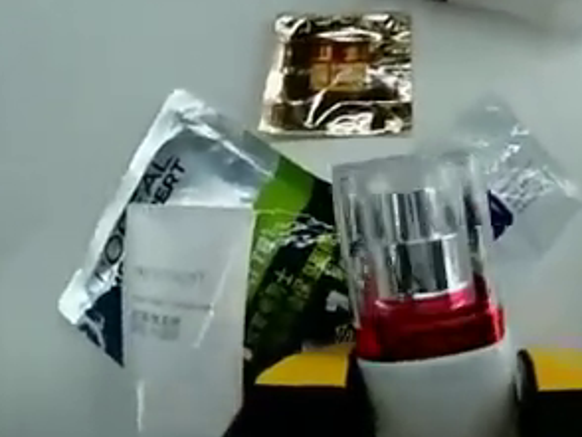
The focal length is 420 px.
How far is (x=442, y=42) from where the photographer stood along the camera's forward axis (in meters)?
0.170

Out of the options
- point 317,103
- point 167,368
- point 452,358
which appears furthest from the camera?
point 317,103

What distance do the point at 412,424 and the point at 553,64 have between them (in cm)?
16.9

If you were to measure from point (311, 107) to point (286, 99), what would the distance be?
12 mm

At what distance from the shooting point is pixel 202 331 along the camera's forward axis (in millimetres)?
149

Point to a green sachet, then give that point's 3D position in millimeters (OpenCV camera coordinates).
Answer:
(293, 267), at (1, 19, 159)

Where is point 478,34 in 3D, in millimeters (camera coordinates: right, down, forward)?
(84, -87, 167)

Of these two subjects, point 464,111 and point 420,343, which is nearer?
point 420,343

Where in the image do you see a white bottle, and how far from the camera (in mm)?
(424, 281), 90 mm

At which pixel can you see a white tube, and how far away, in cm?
(179, 291), 15.6 cm

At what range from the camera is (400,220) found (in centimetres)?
9.3

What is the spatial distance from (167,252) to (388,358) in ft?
0.336

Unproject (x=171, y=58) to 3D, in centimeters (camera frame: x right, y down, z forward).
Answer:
(-6.5, -7.6, 19.6)

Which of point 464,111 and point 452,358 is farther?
point 464,111

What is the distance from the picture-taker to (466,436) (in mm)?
84

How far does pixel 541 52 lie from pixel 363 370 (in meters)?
0.165

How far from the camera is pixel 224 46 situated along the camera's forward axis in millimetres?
191

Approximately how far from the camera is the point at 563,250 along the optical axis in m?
0.143

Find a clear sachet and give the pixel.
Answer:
[511,180]

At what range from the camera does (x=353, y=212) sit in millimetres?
100

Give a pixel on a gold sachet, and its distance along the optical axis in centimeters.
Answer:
(341,72), 17.5 centimeters

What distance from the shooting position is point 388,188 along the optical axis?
0.095 metres
